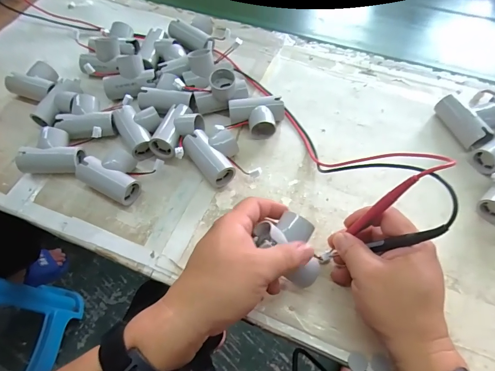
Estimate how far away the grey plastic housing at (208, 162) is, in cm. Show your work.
Edge pixels: (187, 134), (228, 182)
Physical span ≈ 7.9 cm
Span in the image = √((228 − 187)² + (182 − 134)²) = 63 px
Focal length ≈ 330 px
Distance = focal length × physical span ÷ span in the image = 330 × 7.9 ÷ 63 = 41.4 cm
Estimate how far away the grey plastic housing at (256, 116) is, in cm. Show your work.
Edge pixels: (229, 115), (284, 115)
Physical span ≈ 7.4 cm
Span in the image = 284 − 229 = 55 px
Distance = focal length × physical span ÷ span in the image = 330 × 7.4 ÷ 55 = 44.4 cm
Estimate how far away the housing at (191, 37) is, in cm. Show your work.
Edge pixels: (169, 24), (205, 45)
Physical span ≈ 6.8 cm
Span in the image = √((205 − 169)² + (45 − 24)²) = 42 px
Distance = focal length × physical span ÷ span in the image = 330 × 6.8 ÷ 42 = 53.4 cm
